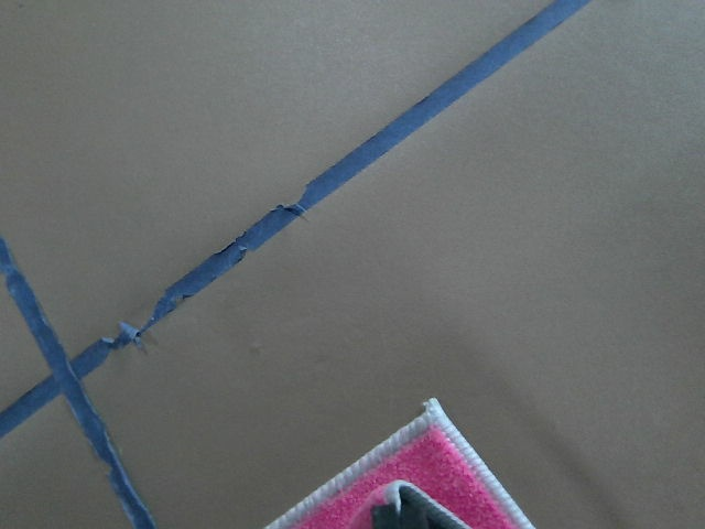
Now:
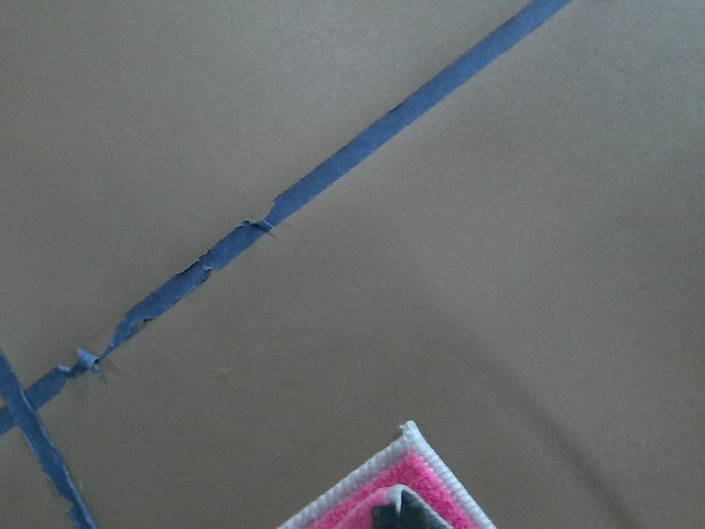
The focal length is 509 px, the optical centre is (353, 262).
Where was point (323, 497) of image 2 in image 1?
[349, 469]
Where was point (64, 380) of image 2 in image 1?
[107, 351]
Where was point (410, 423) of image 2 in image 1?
[432, 400]
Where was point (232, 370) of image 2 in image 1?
[265, 344]
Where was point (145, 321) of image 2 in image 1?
[184, 297]
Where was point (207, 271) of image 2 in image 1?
[243, 251]
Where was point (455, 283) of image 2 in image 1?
[477, 265]
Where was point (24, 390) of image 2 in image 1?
[70, 360]
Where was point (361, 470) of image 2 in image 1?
[386, 443]
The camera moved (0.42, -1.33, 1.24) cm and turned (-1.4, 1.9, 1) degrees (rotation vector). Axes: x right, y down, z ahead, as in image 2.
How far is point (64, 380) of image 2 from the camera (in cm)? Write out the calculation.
Match in image 1: (107, 351)
Lens distortion: small
With the camera's turn undone = (107, 351) rotated by (1.4, -1.9, -1) degrees = (88, 344)
Disparity in y = 344 - 380 = -36 px
Pixels from centre = 344 - 262 = 82 px
Depth = (focal length * move down - pixels from centre * move ahead) / disparity = (509 * (-1.33) - 82 * 1.24) / (-36) = (-676.97 - 101.68) / (-36) = -778.65 / (-36) = 21.6 cm
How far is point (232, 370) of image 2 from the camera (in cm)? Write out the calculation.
Match in image 1: (265, 344)
Lens distortion: small
With the camera's turn undone = (265, 344) rotated by (1.4, -1.9, -1) degrees = (249, 333)
Disparity in y = 333 - 370 = -37 px
Pixels from centre = 333 - 262 = 71 px
Depth = (focal length * move down - pixels from centre * move ahead) / disparity = (509 * (-1.33) - 71 * 1.24) / (-37) = (-676.97 - 88.04) / (-37) = -765.01 / (-37) = 20.7 cm
